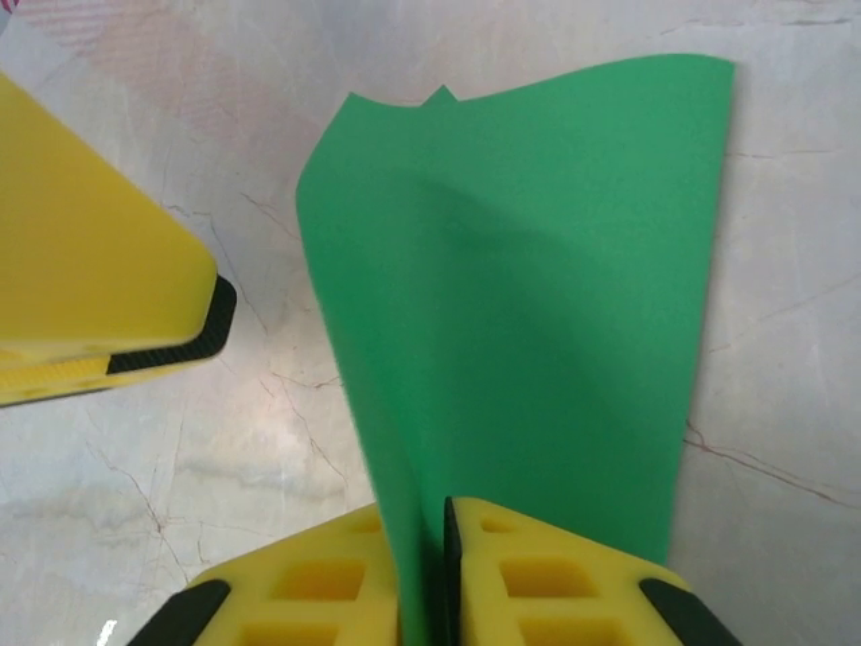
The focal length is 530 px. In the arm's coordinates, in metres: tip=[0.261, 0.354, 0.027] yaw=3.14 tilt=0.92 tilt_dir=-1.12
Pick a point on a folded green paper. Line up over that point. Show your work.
Folded green paper: pixel (538, 310)
Going straight down, the gripper lands at: (432, 524)
Error right in the image: about 0.019 m
Error up in the image: about 0.040 m
Image right, in the arm's axes = (cos(yaw), sin(yaw)) = (cos(3.14), sin(3.14)) = (-1.000, 0.002)
Image up, in the arm's axes = (-sin(yaw), cos(yaw)) = (-0.002, -1.000)
Move = error right * image right + error up * image up = 0.019 * (-1.000, 0.002) + 0.040 * (-0.002, -1.000) = (-0.019, -0.040) m
New position = tip + move = (0.261, 0.354) + (-0.019, -0.040) = (0.242, 0.314) m
Distance to move = sqrt((-0.019)^2 + (-0.040)^2) = 0.044 m
Lined up to begin with (within 0.02 m)? 0.044 >= 0.02, so no
